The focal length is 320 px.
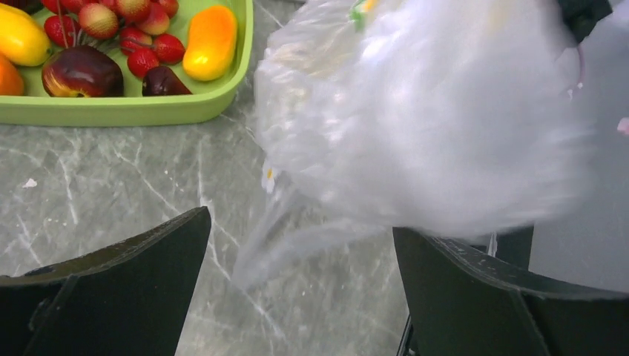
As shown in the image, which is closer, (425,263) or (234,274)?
(425,263)

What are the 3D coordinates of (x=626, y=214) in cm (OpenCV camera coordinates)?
(45.8, 5.1, 46.5)

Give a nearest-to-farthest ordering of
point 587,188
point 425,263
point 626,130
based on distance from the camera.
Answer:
point 425,263
point 587,188
point 626,130

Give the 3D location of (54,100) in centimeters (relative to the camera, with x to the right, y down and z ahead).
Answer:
(-24.3, -7.5, 29.7)

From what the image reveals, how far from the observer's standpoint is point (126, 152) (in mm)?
372

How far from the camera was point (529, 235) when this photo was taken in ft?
1.38

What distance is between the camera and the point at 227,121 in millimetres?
412

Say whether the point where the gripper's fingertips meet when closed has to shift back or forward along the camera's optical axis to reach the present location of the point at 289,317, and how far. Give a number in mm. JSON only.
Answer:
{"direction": "forward", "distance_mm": 185}

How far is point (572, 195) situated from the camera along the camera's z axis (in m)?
0.46

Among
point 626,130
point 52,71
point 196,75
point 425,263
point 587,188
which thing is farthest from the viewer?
point 626,130

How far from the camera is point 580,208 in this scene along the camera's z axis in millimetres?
453

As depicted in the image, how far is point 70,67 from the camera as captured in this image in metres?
0.32

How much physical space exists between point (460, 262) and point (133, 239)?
3.93 inches

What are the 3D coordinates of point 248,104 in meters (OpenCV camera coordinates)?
(-0.087, -0.100, 0.427)

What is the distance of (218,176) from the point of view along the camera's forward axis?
381 mm

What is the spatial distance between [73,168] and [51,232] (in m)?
0.07

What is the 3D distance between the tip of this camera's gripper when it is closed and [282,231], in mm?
226

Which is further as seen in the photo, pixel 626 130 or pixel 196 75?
pixel 626 130

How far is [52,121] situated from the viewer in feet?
1.12

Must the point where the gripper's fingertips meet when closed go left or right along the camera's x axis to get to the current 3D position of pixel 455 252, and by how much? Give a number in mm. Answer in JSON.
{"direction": "right", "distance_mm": 48}

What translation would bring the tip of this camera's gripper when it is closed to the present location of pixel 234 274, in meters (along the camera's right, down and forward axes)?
(-0.078, 0.084, 0.192)

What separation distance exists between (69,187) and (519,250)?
541mm

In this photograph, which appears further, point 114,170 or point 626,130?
point 626,130

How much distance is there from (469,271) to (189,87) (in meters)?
0.42

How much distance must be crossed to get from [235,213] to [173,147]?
0.370 ft

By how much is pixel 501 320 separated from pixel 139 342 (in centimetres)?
9.4

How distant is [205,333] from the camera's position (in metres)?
0.32
